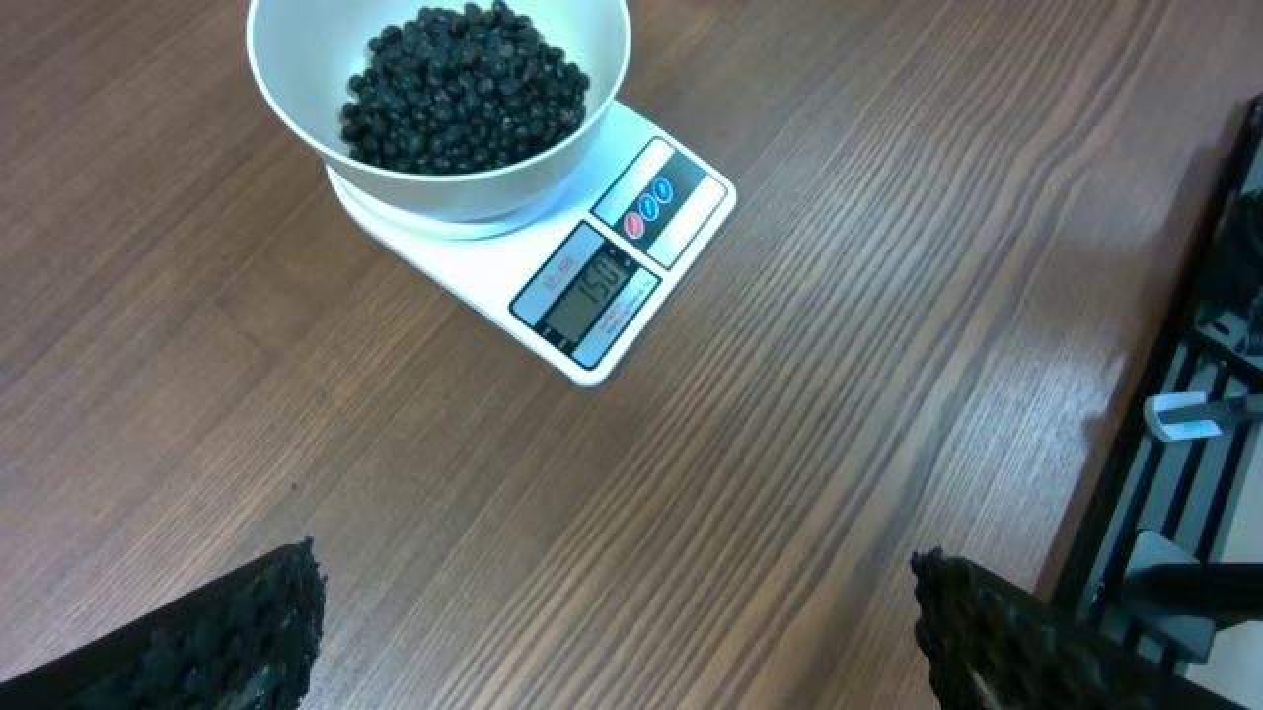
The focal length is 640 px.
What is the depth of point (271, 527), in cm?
30.4
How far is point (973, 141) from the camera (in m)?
0.426
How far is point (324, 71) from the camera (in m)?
0.319
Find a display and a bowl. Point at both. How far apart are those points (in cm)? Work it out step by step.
Display: pixel (602, 279), depth: about 34.4 cm
Bowl: pixel (308, 36), depth: about 30.7 cm
Offset in the image plane: about 18.0 cm
Depth offset = 34.4 - 30.7 = 3.7 cm
Distance = sqrt(offset in the image plane^2 + depth offset^2) = sqrt(18.0^2 + 3.7^2) = 18.4 cm
